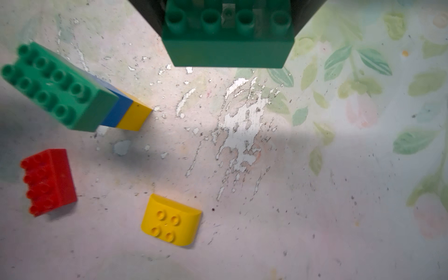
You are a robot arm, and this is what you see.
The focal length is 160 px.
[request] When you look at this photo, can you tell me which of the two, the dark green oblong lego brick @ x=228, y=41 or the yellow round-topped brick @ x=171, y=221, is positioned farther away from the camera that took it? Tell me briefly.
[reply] I think the yellow round-topped brick.
